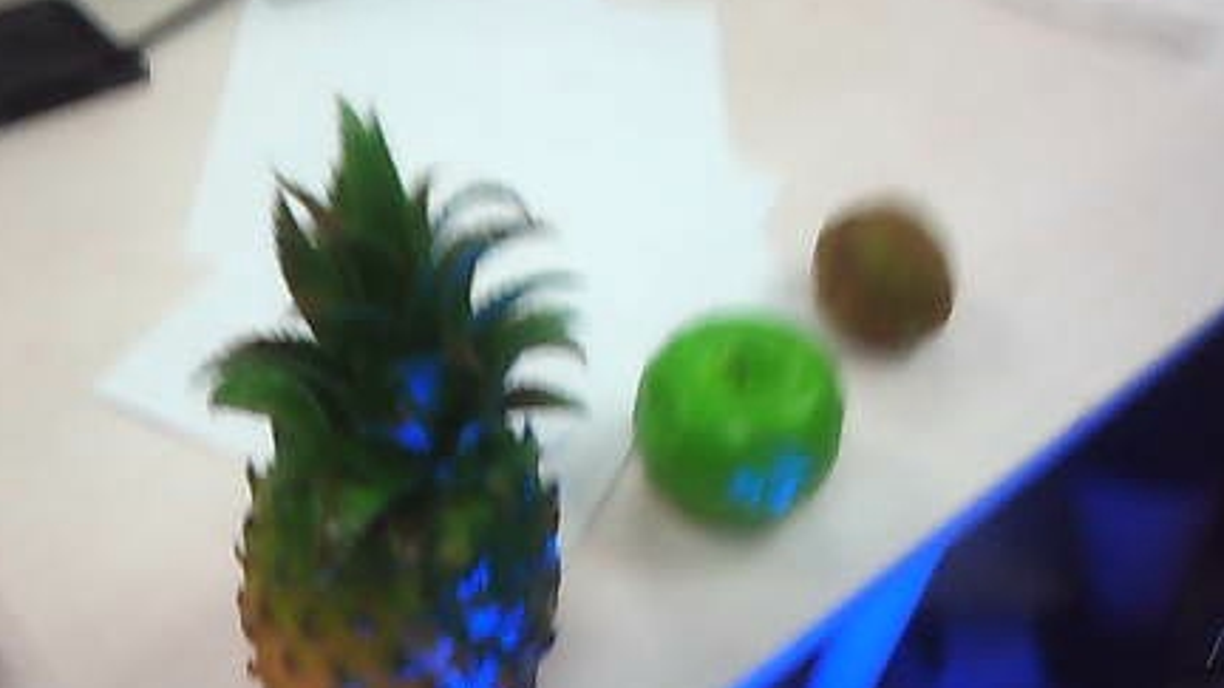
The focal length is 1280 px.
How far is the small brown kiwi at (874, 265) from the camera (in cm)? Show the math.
Real size ≈ 6.7 cm
Edge pixels: (846, 210), (914, 344)
Size in the image = √((914 - 846)² + (344 - 210)²) = 150 px
Depth = focal length · real size / size in the image = 1280 · 6.7 / 150 = 57.2 cm
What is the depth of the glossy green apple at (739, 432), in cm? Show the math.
Real size ≈ 7.8 cm
Edge pixels: (739, 315), (739, 522)
Size in the image = 522 - 315 = 207 px
Depth = focal length · real size / size in the image = 1280 · 7.8 / 207 = 48.2 cm
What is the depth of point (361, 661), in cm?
36.5
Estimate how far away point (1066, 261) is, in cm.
63.8
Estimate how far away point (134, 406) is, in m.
0.531
